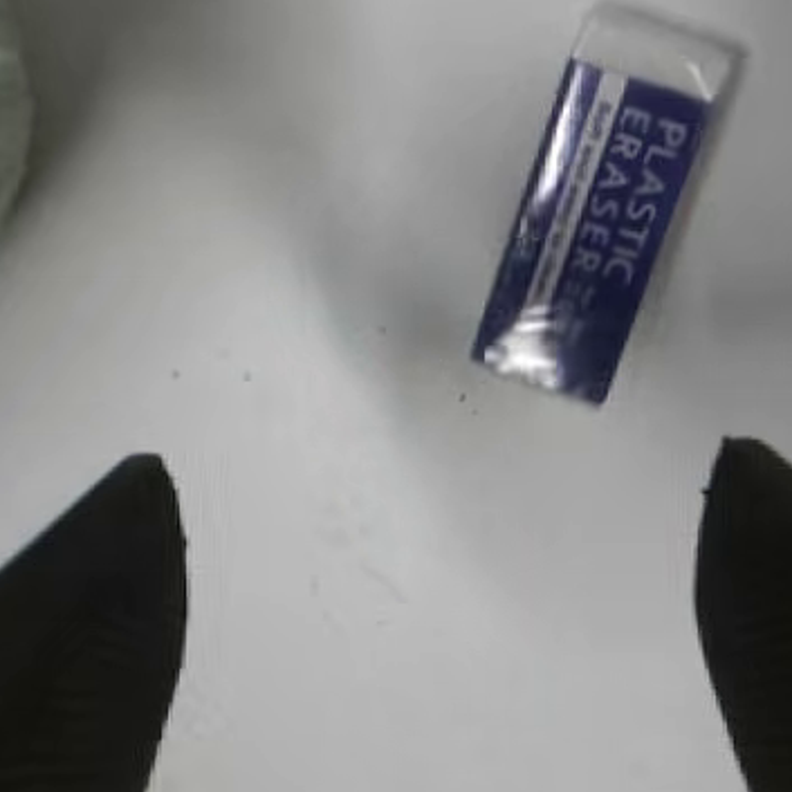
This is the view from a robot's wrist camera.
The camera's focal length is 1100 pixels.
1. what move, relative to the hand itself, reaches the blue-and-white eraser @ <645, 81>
Right: 0.025 m, up: 0.043 m, forward: 0.031 m
